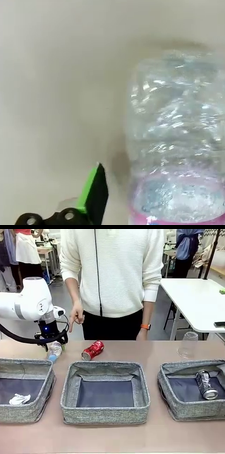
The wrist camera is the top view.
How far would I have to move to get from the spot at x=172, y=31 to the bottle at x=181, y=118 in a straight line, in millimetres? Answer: 44mm
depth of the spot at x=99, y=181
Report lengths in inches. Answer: 5.3in
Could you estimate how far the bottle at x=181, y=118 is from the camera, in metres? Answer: 0.114m
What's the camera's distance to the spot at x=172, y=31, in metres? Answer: 0.123m
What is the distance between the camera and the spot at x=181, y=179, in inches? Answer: 4.3in
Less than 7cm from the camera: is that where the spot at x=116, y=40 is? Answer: Nope
